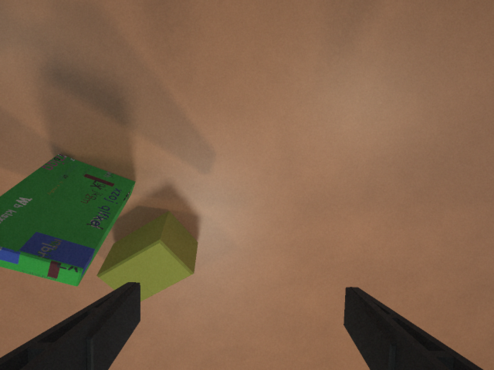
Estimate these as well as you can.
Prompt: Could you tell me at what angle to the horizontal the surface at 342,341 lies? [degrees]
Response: 0

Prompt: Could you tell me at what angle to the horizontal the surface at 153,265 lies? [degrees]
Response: 0

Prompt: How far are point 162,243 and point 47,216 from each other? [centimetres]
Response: 7.3

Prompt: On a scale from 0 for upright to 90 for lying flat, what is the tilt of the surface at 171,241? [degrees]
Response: 0

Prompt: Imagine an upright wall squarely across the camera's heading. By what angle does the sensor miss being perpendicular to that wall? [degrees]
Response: 28

